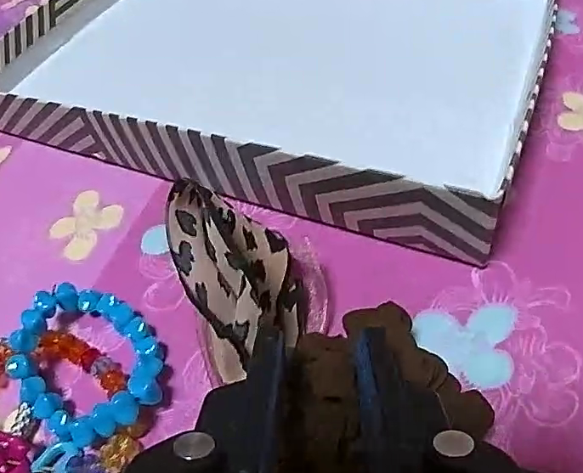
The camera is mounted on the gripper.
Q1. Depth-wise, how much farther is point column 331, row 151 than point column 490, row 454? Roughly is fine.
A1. 0.15 meters

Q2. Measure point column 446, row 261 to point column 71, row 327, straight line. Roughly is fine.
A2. 0.14 meters

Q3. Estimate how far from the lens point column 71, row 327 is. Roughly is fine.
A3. 0.19 meters

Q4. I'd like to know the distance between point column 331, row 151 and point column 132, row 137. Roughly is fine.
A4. 0.09 meters

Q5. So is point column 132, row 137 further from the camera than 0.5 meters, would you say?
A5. no

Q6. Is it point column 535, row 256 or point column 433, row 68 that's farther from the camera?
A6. point column 433, row 68

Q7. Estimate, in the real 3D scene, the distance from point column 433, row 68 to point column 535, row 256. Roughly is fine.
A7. 0.12 meters

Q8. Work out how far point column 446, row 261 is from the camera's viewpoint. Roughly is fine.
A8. 0.18 meters

